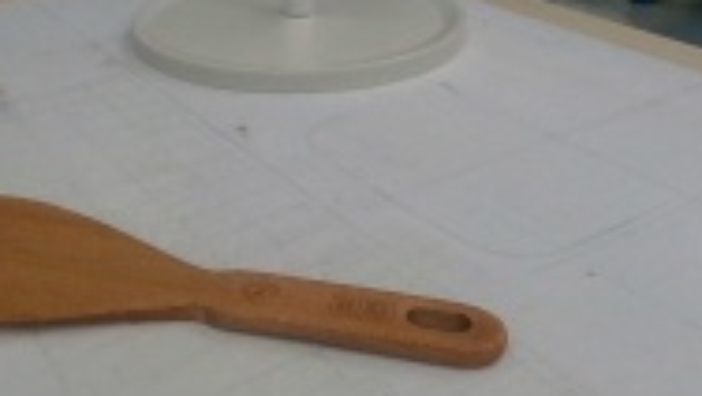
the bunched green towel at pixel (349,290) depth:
Not in the image
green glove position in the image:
Can't see any green glove
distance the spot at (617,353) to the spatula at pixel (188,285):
136 mm
